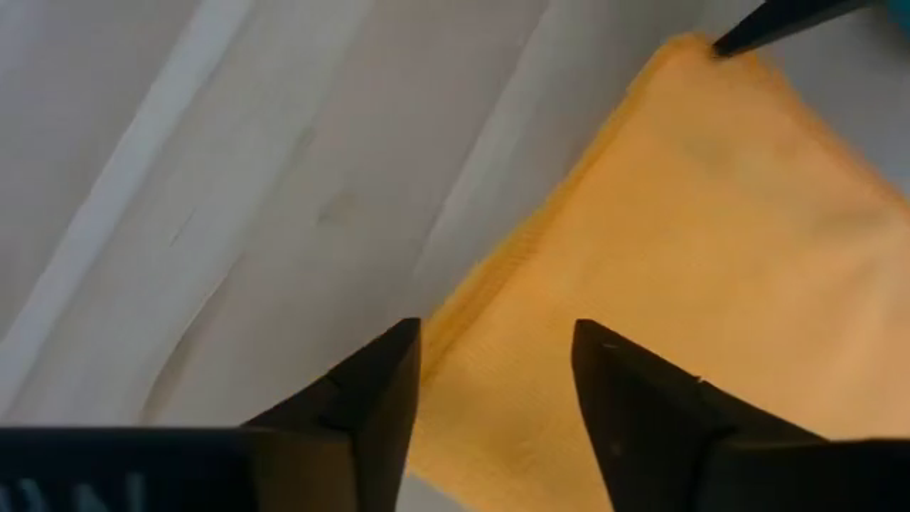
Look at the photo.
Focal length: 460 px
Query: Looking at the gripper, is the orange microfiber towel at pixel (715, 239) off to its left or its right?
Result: Confirmed: right.
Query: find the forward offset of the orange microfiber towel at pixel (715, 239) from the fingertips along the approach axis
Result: Roughly 1.9 in.
